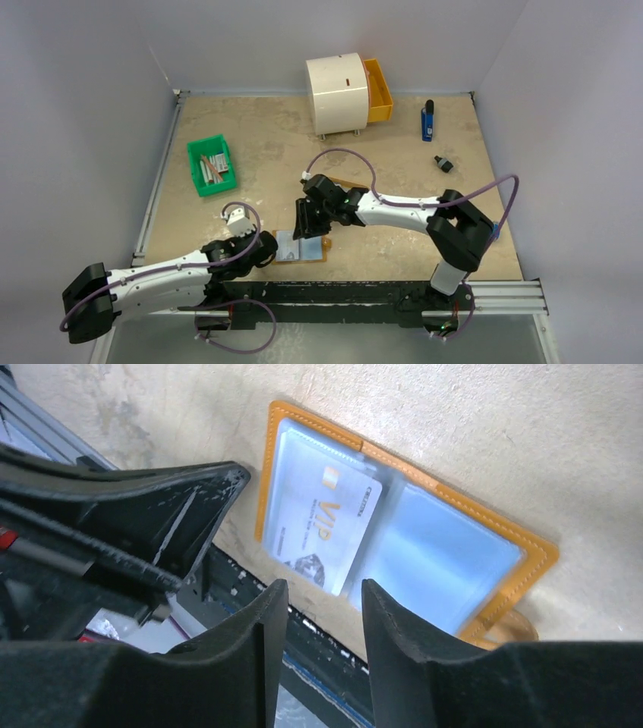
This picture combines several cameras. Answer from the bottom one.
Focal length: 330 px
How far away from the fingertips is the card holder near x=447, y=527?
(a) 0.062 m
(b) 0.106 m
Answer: (a) 0.062 m
